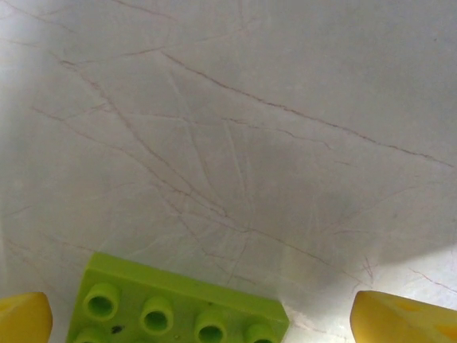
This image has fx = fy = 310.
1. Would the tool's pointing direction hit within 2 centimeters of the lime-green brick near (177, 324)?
yes
